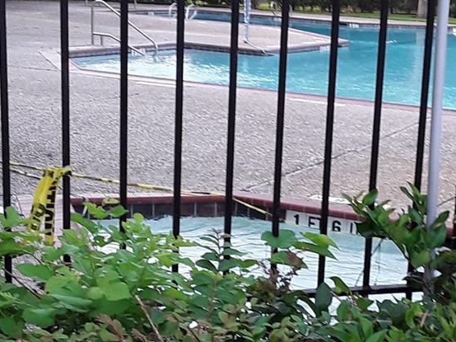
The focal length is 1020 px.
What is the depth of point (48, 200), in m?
2.10
